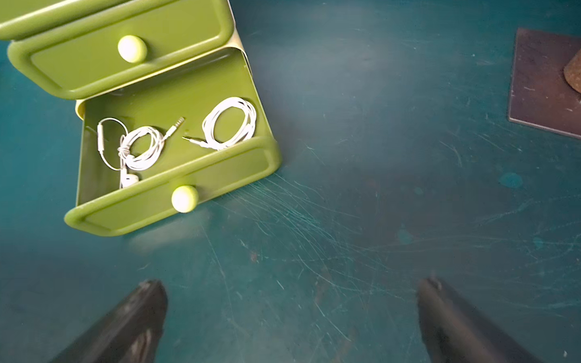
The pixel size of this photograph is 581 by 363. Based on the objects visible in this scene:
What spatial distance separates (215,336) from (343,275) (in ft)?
0.399

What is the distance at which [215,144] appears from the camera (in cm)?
31.5

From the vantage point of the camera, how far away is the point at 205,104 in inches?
13.64

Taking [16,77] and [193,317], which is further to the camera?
[16,77]

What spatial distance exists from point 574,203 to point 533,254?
2.61 inches

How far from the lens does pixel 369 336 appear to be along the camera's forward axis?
236mm

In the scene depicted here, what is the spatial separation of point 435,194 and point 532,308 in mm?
105

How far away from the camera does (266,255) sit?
0.271 meters

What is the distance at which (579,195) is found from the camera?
261 mm

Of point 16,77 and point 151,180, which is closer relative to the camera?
point 151,180

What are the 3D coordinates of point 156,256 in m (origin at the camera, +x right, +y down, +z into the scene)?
(-0.138, 0.070, 0.283)

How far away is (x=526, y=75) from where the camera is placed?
32.0cm

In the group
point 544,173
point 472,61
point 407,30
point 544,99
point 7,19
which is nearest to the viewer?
point 7,19

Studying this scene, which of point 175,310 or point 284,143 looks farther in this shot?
point 284,143

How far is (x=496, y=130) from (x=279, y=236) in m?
0.258

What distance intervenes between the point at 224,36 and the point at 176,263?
0.222m

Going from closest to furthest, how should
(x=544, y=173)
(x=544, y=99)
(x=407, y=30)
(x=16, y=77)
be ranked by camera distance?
(x=544, y=173) → (x=544, y=99) → (x=407, y=30) → (x=16, y=77)

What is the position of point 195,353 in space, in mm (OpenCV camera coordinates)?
(-81, 134, 245)

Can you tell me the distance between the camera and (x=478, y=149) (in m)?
0.290

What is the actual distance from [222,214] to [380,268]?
0.164 meters

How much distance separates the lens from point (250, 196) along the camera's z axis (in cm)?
29.9

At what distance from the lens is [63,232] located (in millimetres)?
306

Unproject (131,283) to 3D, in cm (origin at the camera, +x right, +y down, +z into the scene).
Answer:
(-15.7, 9.2, 27.5)
